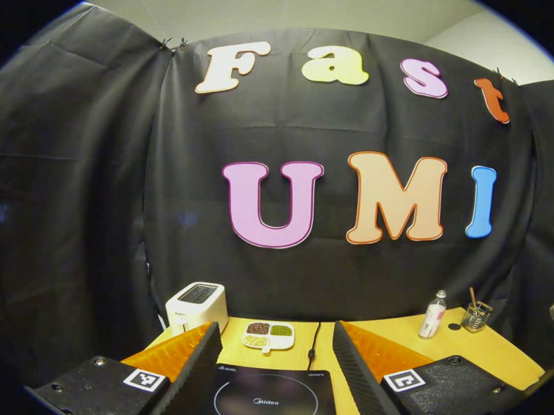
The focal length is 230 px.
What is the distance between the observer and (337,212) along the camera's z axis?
2.140 ft

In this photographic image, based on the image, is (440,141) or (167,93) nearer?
(440,141)

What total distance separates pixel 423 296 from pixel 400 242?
0.880 ft

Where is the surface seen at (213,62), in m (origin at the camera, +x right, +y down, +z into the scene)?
(-0.255, -0.678, 0.725)

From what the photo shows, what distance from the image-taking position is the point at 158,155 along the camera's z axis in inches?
30.18

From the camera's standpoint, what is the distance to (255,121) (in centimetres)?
68.8

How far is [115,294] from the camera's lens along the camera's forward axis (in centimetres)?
61.6

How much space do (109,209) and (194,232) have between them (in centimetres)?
32.5

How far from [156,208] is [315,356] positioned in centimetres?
77.9

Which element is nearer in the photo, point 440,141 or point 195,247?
point 440,141

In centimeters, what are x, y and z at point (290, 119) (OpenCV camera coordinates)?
(4.1, -31.3, 66.4)

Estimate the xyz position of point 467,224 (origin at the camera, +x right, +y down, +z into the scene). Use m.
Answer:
(0.643, 0.048, 0.572)

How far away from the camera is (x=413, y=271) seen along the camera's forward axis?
2.042ft

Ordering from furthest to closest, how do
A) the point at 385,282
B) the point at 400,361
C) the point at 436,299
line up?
the point at 385,282 > the point at 436,299 > the point at 400,361

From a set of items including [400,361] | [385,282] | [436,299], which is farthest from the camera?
[385,282]

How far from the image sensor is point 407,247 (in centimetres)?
61.8

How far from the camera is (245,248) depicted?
721mm

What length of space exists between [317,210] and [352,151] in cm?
22.7

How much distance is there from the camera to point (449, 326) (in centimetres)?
54.5

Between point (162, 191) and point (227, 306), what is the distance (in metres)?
0.54

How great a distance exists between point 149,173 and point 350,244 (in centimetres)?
77.3

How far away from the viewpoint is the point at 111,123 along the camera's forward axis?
584 mm

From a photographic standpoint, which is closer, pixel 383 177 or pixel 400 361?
pixel 400 361
